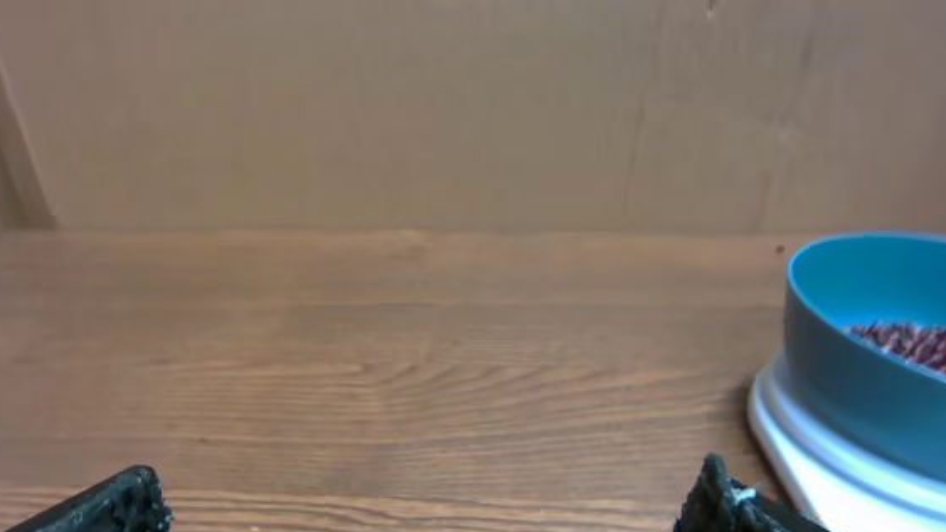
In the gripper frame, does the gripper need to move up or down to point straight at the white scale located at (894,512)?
down
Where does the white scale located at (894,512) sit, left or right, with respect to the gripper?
right
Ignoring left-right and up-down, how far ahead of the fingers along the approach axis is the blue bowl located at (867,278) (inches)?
approximately 9.5 in
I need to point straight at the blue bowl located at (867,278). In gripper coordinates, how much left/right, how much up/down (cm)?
right by 27.2 cm; down by 6.3 cm
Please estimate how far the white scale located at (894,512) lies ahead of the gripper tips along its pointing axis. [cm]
approximately 11.8 cm
